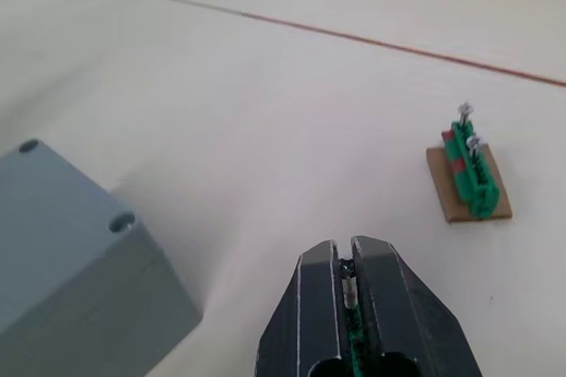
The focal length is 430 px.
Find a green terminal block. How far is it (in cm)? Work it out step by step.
Pixel: (478, 189)
Opposite edges: (452, 169), (484, 158)
Apparent size = √((484 - 452)² + (169 - 158)²) = 34 px
Actual size ≈ 1.3 cm
Depth = focal length · actual size / apparent size = 430 · 1.3 / 34 = 16.4 cm
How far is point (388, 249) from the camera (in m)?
0.089
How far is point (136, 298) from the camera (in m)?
0.128
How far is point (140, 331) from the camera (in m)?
0.136
